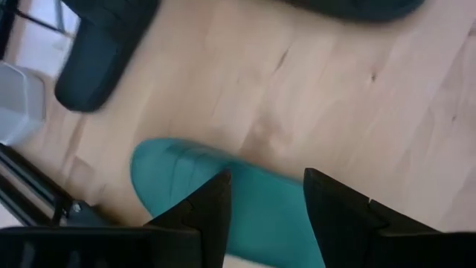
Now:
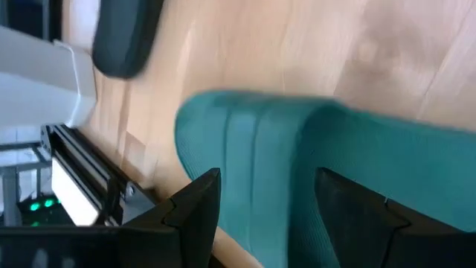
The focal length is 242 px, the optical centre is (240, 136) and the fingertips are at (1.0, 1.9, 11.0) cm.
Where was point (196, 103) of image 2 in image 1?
[154, 144]
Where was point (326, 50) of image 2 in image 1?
[238, 123]
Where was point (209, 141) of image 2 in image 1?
[161, 176]
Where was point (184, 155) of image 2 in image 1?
[137, 182]
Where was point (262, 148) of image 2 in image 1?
[195, 183]
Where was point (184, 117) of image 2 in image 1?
[141, 152]
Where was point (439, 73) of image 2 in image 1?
[290, 147]
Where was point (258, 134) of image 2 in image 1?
[194, 173]
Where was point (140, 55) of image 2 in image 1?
[103, 98]
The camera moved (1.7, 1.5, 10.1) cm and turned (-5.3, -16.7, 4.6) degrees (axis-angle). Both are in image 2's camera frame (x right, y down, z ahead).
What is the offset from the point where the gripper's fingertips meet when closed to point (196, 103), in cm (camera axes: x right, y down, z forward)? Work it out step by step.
In image 1: (154, 144)
Lens distortion: small
Without the rotation = (154, 144) rotated by (5.3, 16.7, -4.6) degrees = (228, 125)
Disparity in x = 228 - 196 = 32 px
Pixels from centre = 228 - 240 = -12 px
Depth = (focal length * move right - pixels from centre * move ahead) / disparity = (242 * 1.7 - (-12) * 10.1) / 32 = (411.4 - (-121.2)) / 32 = 532.6 / 32 = 16.6 cm
Right of the camera = (x - centre x) * depth / focal length = (196 - 240) * 16.6 / 242 = -3.0 cm
Down from the camera = (y - centre y) * depth / focal length = (103 - 136) * 16.6 / 242 = -2.3 cm
Offset = (right, down, depth) - fingertips = (-3.0, -2.3, 16.6) - (1.0, 1.9, 11.0) = (-4.0, -4.2, 5.6) cm
Between the fingers? no
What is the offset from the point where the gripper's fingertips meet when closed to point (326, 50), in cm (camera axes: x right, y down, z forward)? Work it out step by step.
In image 1: (238, 123)
Lens distortion: small
Without the rotation = (238, 123) rotated by (5.3, 16.7, -4.6) degrees = (309, 97)
Disparity in y = 97 - 50 = 47 px
Pixels from centre = 97 - 136 = -39 px
Depth = (focal length * move down - pixels from centre * move ahead) / disparity = (242 * 1.5 - (-39) * 10.1) / 47 = (363 - (-393.9)) / 47 = 756.9 / 47 = 16.1 cm
Right of the camera = (x - centre x) * depth / focal length = (326 - 240) * 16.1 / 242 = 5.7 cm
Down from the camera = (y - centre y) * depth / focal length = (50 - 136) * 16.1 / 242 = -5.7 cm
Offset = (right, down, depth) - fingertips = (5.7, -5.7, 16.1) - (1.0, 1.9, 11.0) = (4.7, -7.6, 5.1) cm
Between the fingers? no
